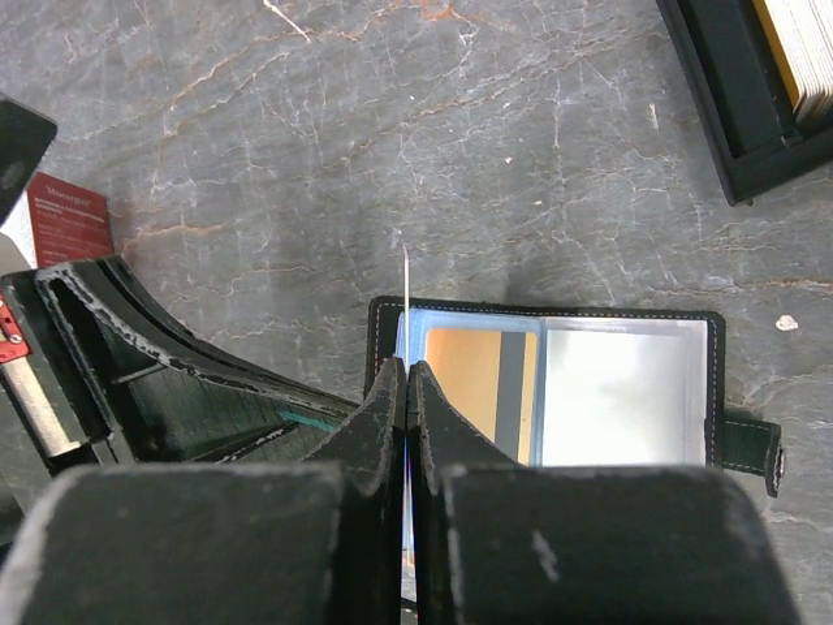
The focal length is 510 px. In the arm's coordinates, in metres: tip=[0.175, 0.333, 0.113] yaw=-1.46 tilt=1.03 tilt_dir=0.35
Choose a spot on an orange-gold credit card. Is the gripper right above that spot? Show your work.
Orange-gold credit card: pixel (490, 378)
Where the gripper would land: (485, 370)
Gap right in the image ≈ 0.007 m
Gap up in the image ≈ -0.003 m
Image right, in the arm's axes = (cos(yaw), sin(yaw)) = (cos(-1.46), sin(-1.46)) = (0.111, -0.994)
Image up, in the arm's axes = (-sin(yaw), cos(yaw)) = (0.994, 0.111)
Move = gap right * image right + gap up * image up = 0.007 * (0.111, -0.994) + (-0.003) * (0.994, 0.111) = (-0.002, -0.007) m
Target = tip + move = (0.175, 0.333) + (-0.002, -0.007) = (0.173, 0.326) m
Length of the move = sqrt((-0.002)^2 + (-0.007)^2) = 0.007 m
Lined up (within 0.02 m)? 0.007 < 0.02, so yes
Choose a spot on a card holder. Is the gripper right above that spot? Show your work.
Card holder: pixel (614, 416)
Where the gripper would land: (485, 370)
Gap right in the image ≈ 0.056 m
Gap up in the image ≈ -0.020 m
Image right, in the arm's axes = (cos(yaw), sin(yaw)) = (cos(-1.46), sin(-1.46)) = (0.111, -0.994)
Image up, in the arm's axes = (-sin(yaw), cos(yaw)) = (0.994, 0.111)
Move = gap right * image right + gap up * image up = 0.056 * (0.111, -0.994) + (-0.020) * (0.994, 0.111) = (-0.014, -0.058) m
Target = tip + move = (0.175, 0.333) + (-0.014, -0.058) = (0.161, 0.275) m
Length of the move = sqrt((-0.014)^2 + (-0.058)^2) = 0.060 m
Lined up (within 0.02 m)? 0.060 >= 0.02, so no
